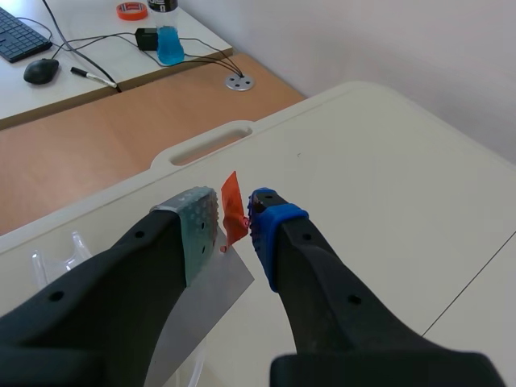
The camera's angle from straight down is 38°.
